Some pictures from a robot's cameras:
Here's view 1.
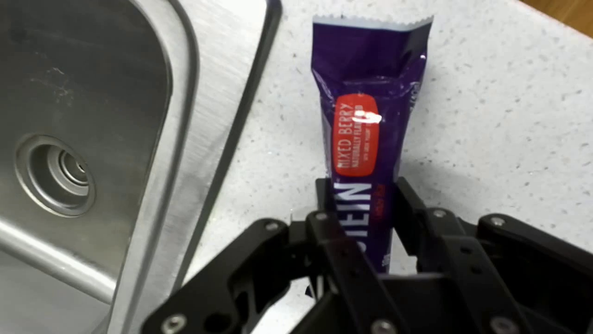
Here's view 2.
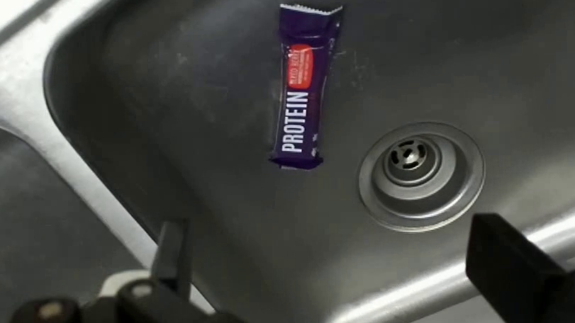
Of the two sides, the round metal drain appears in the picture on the right.
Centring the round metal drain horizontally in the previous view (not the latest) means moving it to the right.
